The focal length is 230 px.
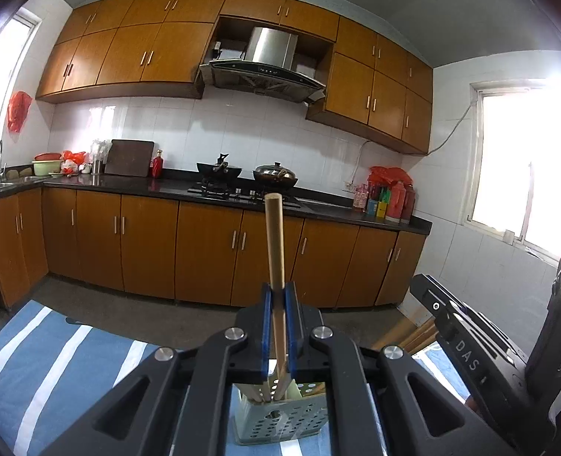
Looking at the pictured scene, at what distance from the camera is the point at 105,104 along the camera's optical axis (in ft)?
4.352

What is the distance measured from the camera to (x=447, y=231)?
1.474 m

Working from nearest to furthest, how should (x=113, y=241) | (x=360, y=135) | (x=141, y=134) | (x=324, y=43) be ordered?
(x=113, y=241)
(x=324, y=43)
(x=141, y=134)
(x=360, y=135)

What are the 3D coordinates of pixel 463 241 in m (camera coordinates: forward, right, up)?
(1.317, 1.384, -0.095)

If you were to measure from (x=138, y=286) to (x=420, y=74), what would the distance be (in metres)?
2.938

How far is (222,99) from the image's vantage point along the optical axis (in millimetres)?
1583

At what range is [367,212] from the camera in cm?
193.6

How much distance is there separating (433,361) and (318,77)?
6.391 feet

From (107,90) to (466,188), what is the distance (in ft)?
9.494

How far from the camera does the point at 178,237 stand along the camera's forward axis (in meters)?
1.243

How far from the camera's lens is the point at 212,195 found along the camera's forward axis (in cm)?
130.2

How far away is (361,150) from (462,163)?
951mm

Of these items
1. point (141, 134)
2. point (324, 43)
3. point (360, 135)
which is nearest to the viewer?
point (324, 43)

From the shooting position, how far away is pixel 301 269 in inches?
58.38

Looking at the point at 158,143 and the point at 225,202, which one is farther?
the point at 158,143

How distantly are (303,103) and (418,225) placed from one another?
4.791 ft

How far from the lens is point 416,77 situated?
1492 millimetres

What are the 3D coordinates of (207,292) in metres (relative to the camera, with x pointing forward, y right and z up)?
(1.382, -0.473, -0.412)

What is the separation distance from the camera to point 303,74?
1.658m

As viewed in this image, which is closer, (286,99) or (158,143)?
(158,143)

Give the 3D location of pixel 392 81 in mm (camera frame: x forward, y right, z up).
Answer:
(1463, 952, 1248)

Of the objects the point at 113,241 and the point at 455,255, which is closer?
the point at 113,241

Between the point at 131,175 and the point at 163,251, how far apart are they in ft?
2.541
